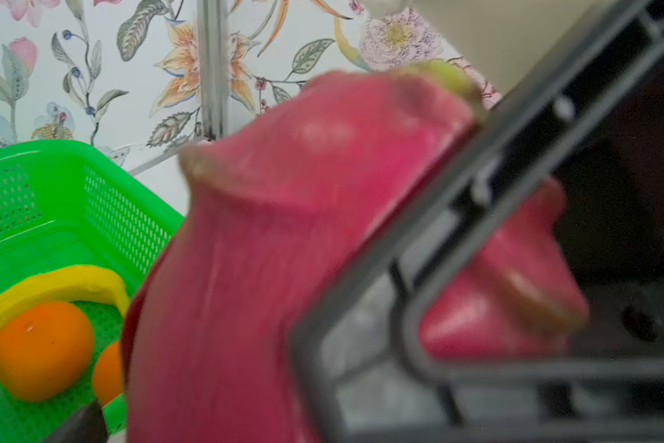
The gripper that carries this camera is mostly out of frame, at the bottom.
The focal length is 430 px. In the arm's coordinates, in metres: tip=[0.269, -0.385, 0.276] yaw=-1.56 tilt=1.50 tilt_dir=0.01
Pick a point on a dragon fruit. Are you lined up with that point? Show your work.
Dragon fruit: at (223, 321)
Going straight down, the gripper lands at: (308, 435)
Offset right in the image ~ -0.016 m
Offset up in the image ~ -0.011 m, ignoring height (the point only appears above the landing spot because of the viewpoint)
Image right, in the arm's axes = (cos(yaw), sin(yaw)) = (cos(-1.56), sin(-1.56)) = (0.011, -1.000)
Image up, in the arm's axes = (-sin(yaw), cos(yaw)) = (1.000, 0.011)
Move = offset right * image right + offset up * image up = -0.016 * (0.011, -1.000) + (-0.011) * (1.000, 0.011) = (-0.011, 0.016) m
Target = tip + move = (0.269, -0.385) + (-0.011, 0.016) = (0.258, -0.369) m
Length of the move = sqrt((-0.011)**2 + 0.016**2) = 0.019 m
Lined up (within 0.02 m)? 0.019 < 0.02, so yes
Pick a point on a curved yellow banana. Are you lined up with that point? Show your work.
Curved yellow banana: at (76, 282)
Going straight down, the gripper lands at: (308, 435)
Offset right in the image ~ -0.216 m
Offset up in the image ~ 0.271 m
Image right, in the arm's axes = (cos(yaw), sin(yaw)) = (cos(-1.56), sin(-1.56)) = (0.011, -1.000)
Image up, in the arm's axes = (-sin(yaw), cos(yaw)) = (1.000, 0.011)
Move = offset right * image right + offset up * image up = -0.216 * (0.011, -1.000) + 0.271 * (1.000, 0.011) = (0.269, 0.219) m
Target = tip + move = (0.269, -0.385) + (0.269, 0.219) = (0.538, -0.166) m
Length of the move = sqrt(0.269**2 + 0.219**2) = 0.347 m
Lined up (within 0.02 m)? 0.347 >= 0.02, so no
